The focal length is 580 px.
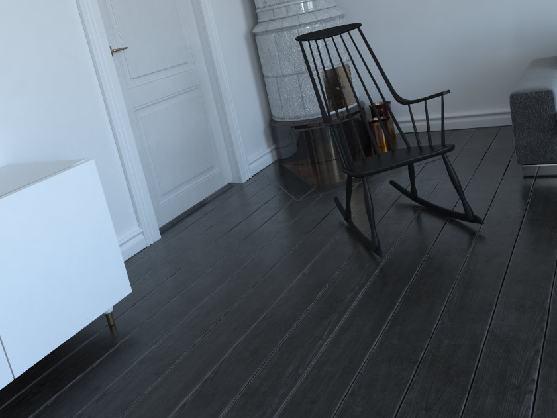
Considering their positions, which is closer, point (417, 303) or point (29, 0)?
point (417, 303)

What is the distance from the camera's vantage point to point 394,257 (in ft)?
8.68

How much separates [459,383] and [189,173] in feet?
8.10

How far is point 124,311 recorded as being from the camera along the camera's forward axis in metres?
2.72

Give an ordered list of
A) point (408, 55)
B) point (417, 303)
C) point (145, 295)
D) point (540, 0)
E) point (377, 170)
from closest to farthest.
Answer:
1. point (417, 303)
2. point (377, 170)
3. point (145, 295)
4. point (540, 0)
5. point (408, 55)

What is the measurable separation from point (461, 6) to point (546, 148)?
4.90 feet

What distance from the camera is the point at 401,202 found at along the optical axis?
3.25 metres

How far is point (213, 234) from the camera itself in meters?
3.40

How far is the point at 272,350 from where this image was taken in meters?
2.18

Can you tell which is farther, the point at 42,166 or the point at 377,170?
the point at 42,166

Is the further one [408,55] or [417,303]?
[408,55]

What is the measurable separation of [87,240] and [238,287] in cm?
70

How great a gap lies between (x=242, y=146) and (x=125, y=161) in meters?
1.16

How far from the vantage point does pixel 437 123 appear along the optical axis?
14.6 ft

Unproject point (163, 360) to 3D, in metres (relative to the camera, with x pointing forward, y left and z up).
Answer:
(2.27, 0.43, -0.56)

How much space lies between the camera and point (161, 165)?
3.64m

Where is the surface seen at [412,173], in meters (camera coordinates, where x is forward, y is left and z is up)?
(3.06, -0.71, 0.18)

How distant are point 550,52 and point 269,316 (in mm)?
2851

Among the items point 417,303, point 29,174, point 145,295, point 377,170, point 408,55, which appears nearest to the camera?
point 417,303

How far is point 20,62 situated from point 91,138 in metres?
0.54

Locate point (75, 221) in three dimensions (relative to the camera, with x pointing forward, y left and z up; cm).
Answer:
(233, 80, -5)

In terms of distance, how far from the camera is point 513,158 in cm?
353

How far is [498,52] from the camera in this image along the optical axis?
4.06 metres
